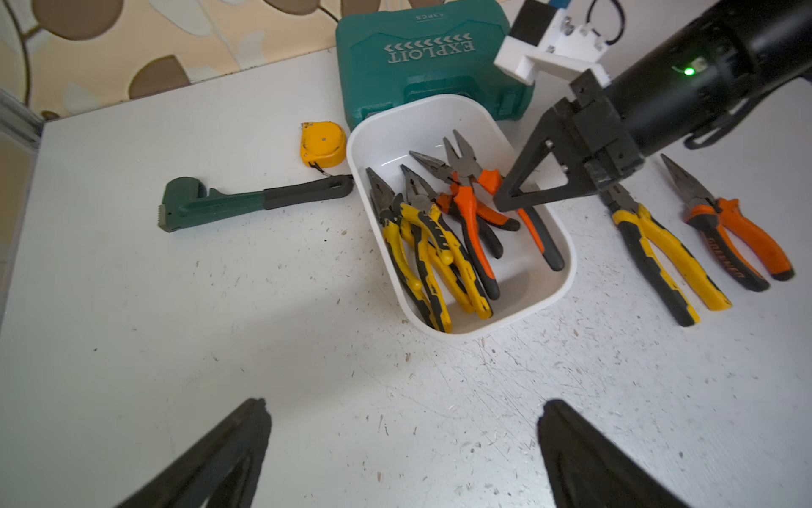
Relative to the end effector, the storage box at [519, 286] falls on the right.
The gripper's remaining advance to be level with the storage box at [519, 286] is 19.0 centimeters.
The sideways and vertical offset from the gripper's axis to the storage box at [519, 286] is 12.1 centimeters to the right and 7.8 centimeters down.
